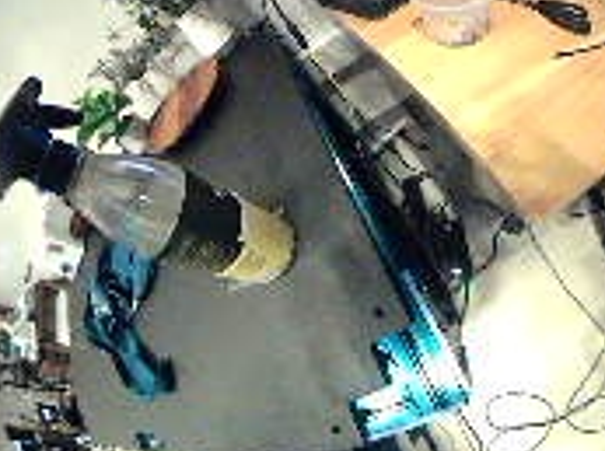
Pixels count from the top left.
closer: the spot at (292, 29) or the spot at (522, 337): The spot at (292, 29)
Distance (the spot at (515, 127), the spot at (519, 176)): 6.5 cm
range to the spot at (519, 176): 19.9 cm
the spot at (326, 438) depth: 22.6 cm
